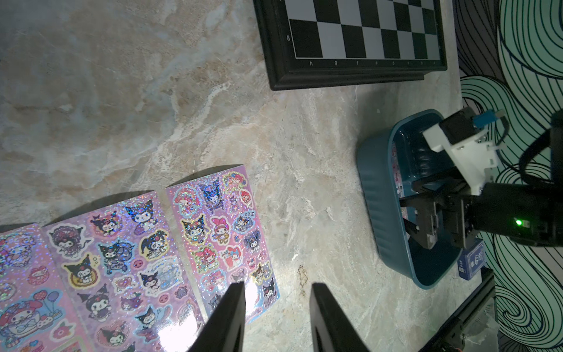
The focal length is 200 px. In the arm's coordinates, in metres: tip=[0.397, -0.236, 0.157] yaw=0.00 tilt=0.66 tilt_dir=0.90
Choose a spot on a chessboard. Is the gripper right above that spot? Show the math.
Chessboard: at (331, 42)
Where the gripper would land: (223, 231)
Error right in the picture ≈ 0.125 m
Error up in the picture ≈ 0.217 m
Picture right, in the arm's axes = (cos(yaw), sin(yaw)) = (cos(0.00), sin(0.00)) = (1.000, 0.000)
Picture up, in the arm's axes = (-sin(yaw), cos(yaw)) = (0.000, 1.000)
Move = error right × picture right + error up × picture up = 0.125 × (1.000, 0.000) + 0.217 × (0.000, 1.000) = (0.125, 0.217) m
Goal = tip + move = (0.397, -0.236) + (0.125, 0.217) = (0.522, -0.019) m
Length of the move = √(0.125² + 0.217²) = 0.250 m
Lined up (within 0.02 m)? 0.250 ≥ 0.02, so no
